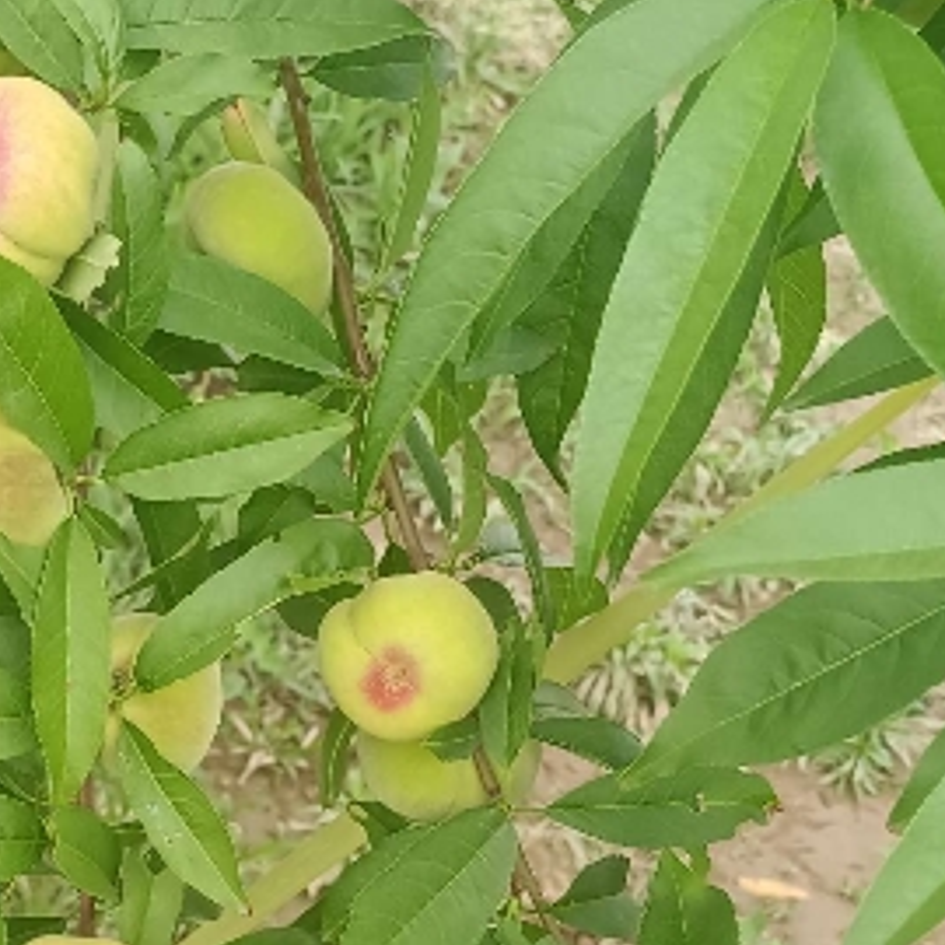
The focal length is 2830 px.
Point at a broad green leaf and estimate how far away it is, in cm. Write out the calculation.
Pixel: (687, 267)
Edge pixels: (582, 561), (792, 1)
Span in pixels = √((792 − 582)² + (561 − 1)²) = 598 px
Real span ≈ 12.3 cm
Depth = focal length × real span ÷ span in pixels = 2830 × 12.3 ÷ 598 = 58.2 cm
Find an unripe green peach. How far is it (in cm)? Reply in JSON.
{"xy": [12, 173], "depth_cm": 67.0}
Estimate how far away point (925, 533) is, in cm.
55.0
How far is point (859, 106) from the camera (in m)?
0.584
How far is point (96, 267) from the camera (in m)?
0.702
